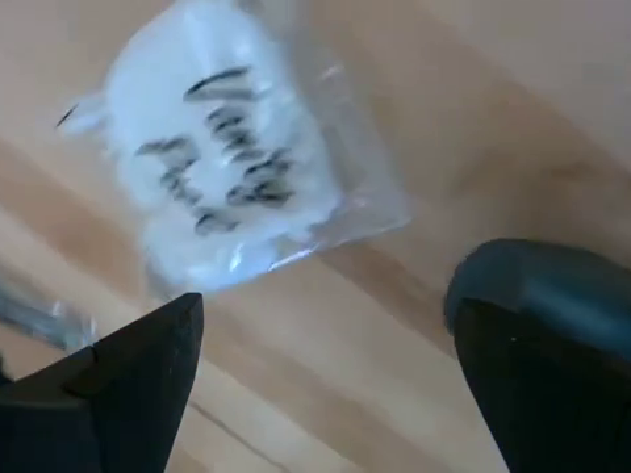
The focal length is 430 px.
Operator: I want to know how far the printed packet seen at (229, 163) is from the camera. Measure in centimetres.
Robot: approximately 12.4 cm
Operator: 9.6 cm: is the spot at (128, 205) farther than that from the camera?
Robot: yes
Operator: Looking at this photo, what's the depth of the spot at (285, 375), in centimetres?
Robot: approximately 20.2 cm
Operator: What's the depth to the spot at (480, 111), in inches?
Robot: approximately 5.0 in
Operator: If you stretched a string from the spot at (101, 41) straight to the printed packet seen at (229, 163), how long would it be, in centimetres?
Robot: approximately 7.3 cm
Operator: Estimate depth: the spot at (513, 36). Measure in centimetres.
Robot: approximately 11.6 cm
